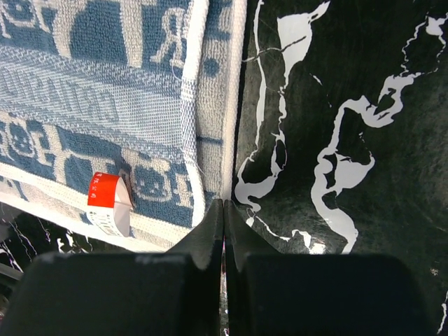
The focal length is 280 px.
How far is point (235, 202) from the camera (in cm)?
15.3
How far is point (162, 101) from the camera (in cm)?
13.3
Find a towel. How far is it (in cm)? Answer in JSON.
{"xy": [110, 83], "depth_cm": 13.9}
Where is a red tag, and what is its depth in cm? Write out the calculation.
Location: (103, 183)
Edge pixels: (99, 206), (106, 173)
Size in the image = sqrt((106 - 99)^2 + (206 - 173)^2) = 34 px
True size: about 1.9 cm
Depth = focal length * true size / size in the image = 280 * 1.9 / 34 = 15.6 cm
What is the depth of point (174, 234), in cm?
17.5
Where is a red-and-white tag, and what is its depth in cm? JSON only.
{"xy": [109, 206], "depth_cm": 15.2}
